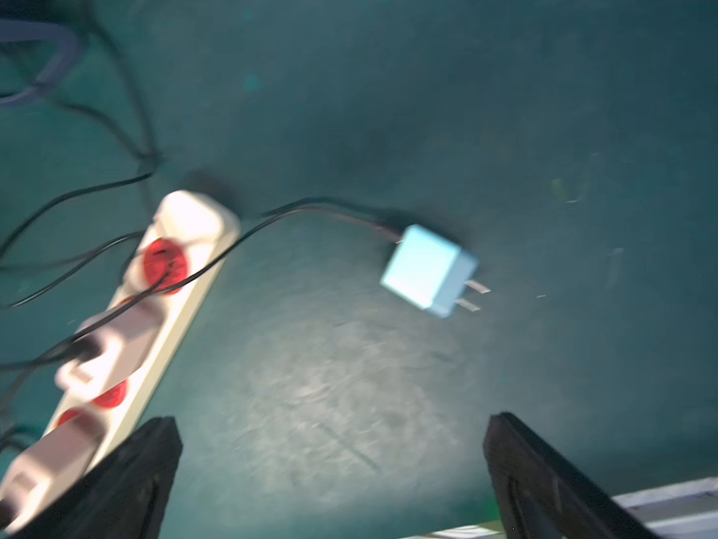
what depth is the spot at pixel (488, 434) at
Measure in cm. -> ~10.8 cm
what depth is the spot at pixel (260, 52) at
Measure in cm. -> ~22.7 cm
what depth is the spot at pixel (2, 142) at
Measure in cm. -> ~23.9 cm
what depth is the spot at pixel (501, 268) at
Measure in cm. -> ~23.6 cm
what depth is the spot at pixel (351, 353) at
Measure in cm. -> ~24.4 cm
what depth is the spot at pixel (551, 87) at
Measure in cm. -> ~22.5 cm
